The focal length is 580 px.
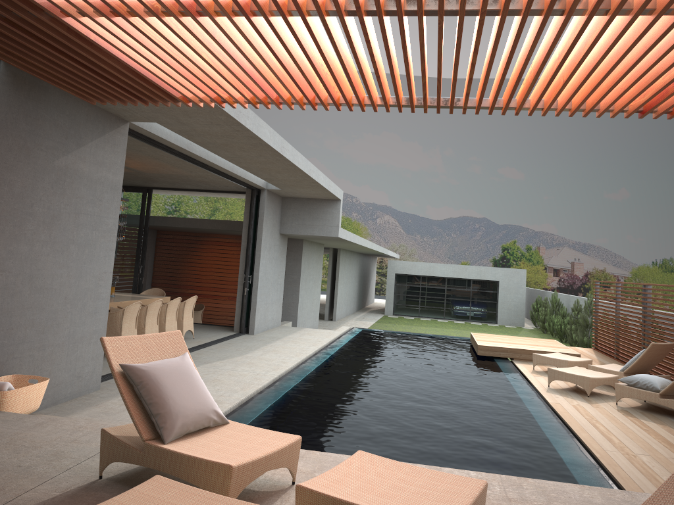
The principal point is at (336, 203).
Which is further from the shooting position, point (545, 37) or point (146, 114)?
point (146, 114)

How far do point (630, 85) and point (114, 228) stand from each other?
5.73 meters

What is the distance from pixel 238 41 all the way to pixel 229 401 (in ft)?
14.9

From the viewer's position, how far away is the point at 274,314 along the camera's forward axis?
14485mm

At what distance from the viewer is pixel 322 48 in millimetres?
3851

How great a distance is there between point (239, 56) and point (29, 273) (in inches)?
125

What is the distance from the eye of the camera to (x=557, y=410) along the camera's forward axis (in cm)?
755

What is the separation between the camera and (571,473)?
16.9 ft

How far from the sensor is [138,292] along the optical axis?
46.9ft

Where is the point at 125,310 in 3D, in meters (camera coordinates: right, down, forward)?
(-3.23, 1.64, 8.88)

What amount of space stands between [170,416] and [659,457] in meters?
4.94

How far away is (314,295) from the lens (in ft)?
63.3

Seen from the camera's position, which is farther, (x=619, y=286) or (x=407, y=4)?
(x=619, y=286)

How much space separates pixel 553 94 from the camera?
4502mm

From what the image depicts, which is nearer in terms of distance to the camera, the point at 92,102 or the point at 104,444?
the point at 104,444

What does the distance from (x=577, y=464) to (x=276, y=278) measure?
9.85 m

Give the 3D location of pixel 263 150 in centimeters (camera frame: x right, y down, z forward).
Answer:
(-108, -79, 854)

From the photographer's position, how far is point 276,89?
481 cm

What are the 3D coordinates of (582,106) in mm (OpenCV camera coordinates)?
(2055, -816, 4861)

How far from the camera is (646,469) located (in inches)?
212

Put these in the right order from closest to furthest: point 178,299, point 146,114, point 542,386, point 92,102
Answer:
point 92,102
point 146,114
point 542,386
point 178,299

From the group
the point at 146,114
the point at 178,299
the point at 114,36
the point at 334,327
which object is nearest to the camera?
the point at 114,36

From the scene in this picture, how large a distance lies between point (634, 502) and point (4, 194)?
18.1ft
